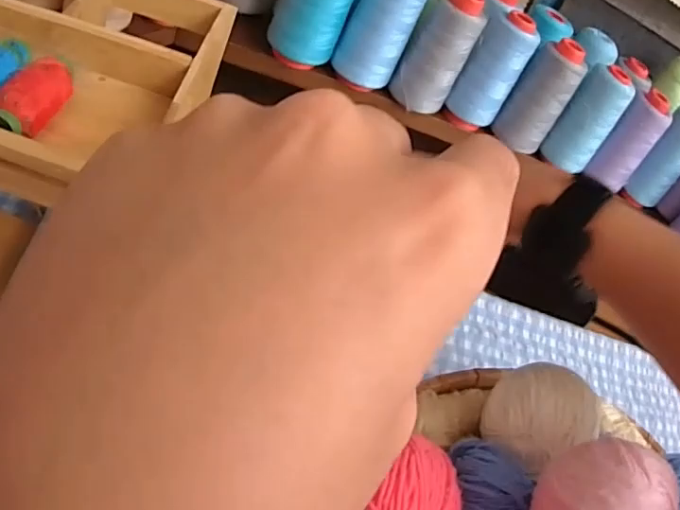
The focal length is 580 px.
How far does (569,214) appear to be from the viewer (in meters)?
0.31

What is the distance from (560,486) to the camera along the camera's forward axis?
0.780ft

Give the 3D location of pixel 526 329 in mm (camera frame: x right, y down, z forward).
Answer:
(169, 69, 505)

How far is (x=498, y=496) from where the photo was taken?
10.66 inches

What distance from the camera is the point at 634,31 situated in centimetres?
52.4

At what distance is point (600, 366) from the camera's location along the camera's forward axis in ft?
1.70

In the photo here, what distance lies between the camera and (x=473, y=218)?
0.313ft

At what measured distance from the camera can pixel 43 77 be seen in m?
0.23

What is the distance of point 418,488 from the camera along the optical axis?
24.3cm

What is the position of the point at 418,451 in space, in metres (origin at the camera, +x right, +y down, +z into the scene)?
(0.036, 0.091, 0.257)

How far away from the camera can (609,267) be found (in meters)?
0.28
